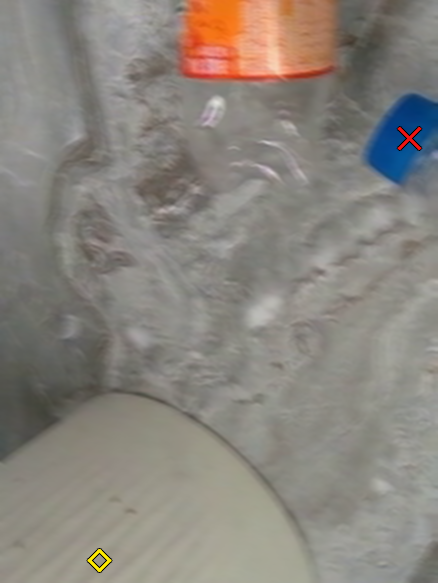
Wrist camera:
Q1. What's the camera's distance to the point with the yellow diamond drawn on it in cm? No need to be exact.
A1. approximately 41 centimetres

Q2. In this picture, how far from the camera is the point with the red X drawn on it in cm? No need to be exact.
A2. approximately 26 centimetres

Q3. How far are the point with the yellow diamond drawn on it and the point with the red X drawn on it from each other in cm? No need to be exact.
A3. approximately 28 centimetres

